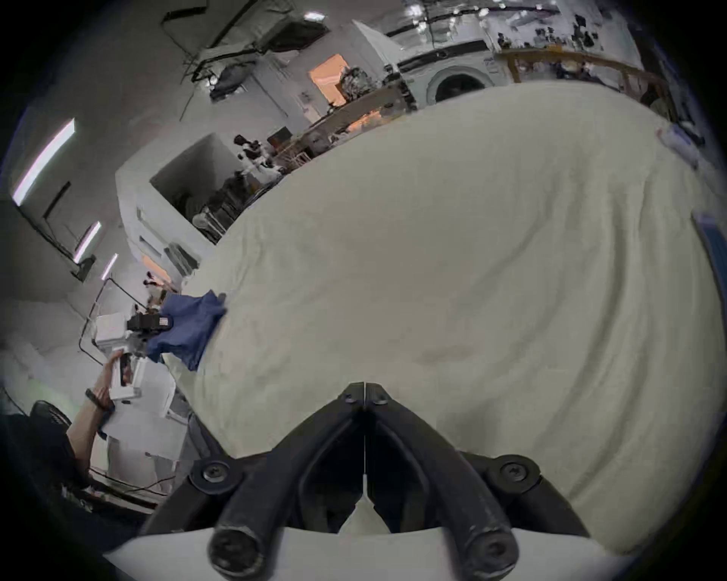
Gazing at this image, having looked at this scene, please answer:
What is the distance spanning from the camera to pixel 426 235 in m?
0.208

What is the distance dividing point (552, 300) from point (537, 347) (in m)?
0.036

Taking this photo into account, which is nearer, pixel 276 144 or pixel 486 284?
pixel 486 284

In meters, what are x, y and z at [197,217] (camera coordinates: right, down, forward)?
(-3.249, -1.443, 3.247)

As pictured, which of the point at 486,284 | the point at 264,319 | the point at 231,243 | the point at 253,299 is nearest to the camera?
the point at 486,284

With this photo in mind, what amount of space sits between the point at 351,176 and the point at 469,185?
0.307 meters

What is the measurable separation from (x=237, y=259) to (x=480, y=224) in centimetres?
59.9

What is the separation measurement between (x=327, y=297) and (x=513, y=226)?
199 mm

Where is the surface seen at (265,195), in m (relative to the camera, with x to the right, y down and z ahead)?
(-0.523, -0.508, 1.003)

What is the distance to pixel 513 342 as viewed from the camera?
0.111 m

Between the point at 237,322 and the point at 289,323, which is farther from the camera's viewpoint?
the point at 237,322

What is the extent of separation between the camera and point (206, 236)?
3.633 meters

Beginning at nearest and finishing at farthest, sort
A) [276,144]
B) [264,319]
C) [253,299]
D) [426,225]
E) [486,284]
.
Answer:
[486,284] → [426,225] → [264,319] → [253,299] → [276,144]

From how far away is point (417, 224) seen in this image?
8.81 inches

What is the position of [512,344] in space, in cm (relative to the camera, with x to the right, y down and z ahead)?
(9.3, 3.4, 11.1)

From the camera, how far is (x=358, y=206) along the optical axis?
12.84 inches

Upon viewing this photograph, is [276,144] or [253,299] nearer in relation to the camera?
[253,299]

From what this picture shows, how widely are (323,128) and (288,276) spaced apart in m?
1.652

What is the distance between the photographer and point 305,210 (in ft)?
1.500

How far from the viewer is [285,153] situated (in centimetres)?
380.2

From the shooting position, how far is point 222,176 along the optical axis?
14.035ft

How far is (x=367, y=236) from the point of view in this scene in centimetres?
26.1

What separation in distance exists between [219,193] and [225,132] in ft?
5.123
